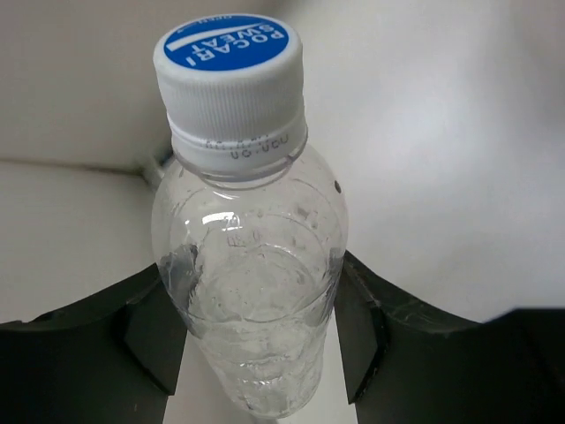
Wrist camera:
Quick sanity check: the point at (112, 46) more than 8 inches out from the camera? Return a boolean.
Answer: true
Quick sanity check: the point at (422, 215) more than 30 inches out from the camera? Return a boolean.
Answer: false
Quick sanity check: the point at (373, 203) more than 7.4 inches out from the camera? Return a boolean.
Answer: true
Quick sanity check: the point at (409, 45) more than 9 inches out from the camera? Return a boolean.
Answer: true
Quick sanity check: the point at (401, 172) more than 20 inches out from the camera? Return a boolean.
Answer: false
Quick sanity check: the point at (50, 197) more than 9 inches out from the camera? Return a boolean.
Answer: true
